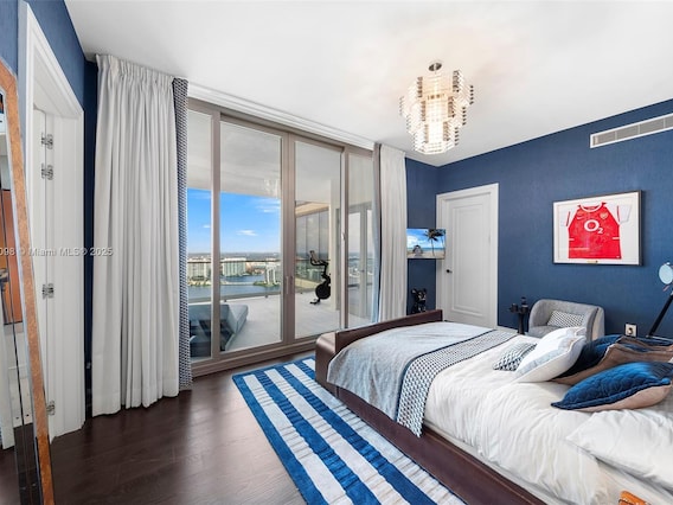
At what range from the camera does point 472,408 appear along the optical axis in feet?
4.49

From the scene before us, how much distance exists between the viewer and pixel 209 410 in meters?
2.24

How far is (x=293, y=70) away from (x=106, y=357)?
109 inches

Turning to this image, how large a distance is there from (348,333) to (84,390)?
2000mm

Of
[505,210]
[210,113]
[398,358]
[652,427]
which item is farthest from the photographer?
[505,210]

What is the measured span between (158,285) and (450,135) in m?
2.81

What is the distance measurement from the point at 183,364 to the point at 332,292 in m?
2.01

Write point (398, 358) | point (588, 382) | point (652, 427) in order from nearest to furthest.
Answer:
point (652, 427) → point (588, 382) → point (398, 358)

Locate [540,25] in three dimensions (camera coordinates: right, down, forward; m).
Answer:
(1.38, -1.53, 1.85)

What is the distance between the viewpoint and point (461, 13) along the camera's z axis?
1.77 m

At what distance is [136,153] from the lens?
7.51 ft

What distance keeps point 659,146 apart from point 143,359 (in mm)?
5292

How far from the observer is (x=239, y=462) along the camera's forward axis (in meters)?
1.69

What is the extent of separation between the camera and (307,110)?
123 inches

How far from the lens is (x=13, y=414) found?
3.03 ft

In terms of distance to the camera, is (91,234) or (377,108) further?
(377,108)

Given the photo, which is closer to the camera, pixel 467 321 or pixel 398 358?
pixel 398 358

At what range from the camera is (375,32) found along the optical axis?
1.95 meters

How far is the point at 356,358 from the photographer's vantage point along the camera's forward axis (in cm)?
208

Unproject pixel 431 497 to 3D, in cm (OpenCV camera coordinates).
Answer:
(49, 126, 143)

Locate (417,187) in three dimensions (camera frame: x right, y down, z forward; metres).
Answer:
(1.42, -1.13, 4.82)

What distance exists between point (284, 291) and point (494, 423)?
2.61 m

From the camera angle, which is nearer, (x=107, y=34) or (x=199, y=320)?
(x=107, y=34)
